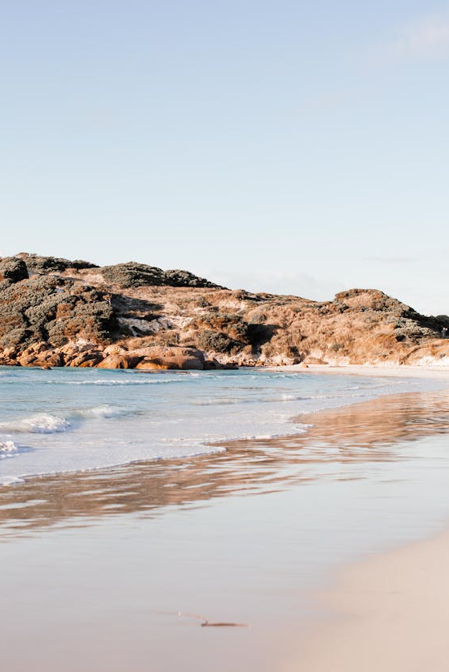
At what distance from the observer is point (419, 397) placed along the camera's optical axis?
980 inches

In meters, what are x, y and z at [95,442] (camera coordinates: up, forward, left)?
(-1.73, 11.90, 2.09)

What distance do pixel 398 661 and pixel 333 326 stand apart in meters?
60.4

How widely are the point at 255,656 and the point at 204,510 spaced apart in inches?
130

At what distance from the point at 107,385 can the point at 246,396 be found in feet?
27.1

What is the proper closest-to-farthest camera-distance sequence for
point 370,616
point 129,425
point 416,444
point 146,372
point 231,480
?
point 370,616 → point 231,480 → point 416,444 → point 129,425 → point 146,372

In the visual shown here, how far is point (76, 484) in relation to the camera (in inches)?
315

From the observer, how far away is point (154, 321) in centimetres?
6430

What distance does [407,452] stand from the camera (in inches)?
418

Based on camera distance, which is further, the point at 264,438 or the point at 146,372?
the point at 146,372

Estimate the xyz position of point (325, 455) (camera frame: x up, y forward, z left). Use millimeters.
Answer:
(-1671, 10373, -1403)

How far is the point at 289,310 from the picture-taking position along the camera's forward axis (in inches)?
2592

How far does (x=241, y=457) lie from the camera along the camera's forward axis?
10.2 meters

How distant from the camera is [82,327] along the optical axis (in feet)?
190

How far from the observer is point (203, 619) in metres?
3.67

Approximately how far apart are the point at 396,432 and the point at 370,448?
2.48 metres

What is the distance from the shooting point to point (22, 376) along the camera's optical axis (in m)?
38.3

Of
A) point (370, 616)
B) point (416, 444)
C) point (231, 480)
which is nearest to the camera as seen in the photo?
point (370, 616)

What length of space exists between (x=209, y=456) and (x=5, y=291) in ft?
186

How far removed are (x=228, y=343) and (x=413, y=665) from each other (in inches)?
2241

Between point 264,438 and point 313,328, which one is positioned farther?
point 313,328

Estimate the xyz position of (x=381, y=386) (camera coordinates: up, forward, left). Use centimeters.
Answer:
(-225, 3313, -696)
